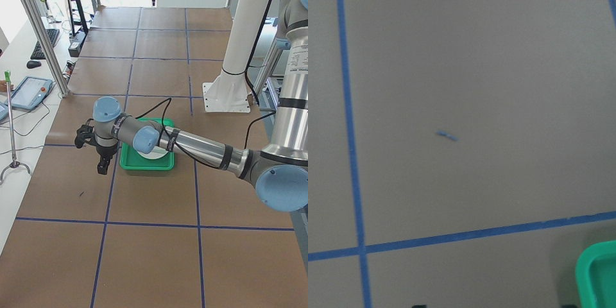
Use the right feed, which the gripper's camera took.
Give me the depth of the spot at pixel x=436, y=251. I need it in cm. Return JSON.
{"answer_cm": 38.7}
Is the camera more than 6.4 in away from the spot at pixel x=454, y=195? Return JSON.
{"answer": true}
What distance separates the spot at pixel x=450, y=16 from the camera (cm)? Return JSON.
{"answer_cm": 44.2}
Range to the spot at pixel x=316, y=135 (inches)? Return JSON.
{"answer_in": 16.5}
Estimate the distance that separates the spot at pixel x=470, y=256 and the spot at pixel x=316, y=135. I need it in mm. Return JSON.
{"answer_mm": 267}
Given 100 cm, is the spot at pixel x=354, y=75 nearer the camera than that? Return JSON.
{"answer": true}
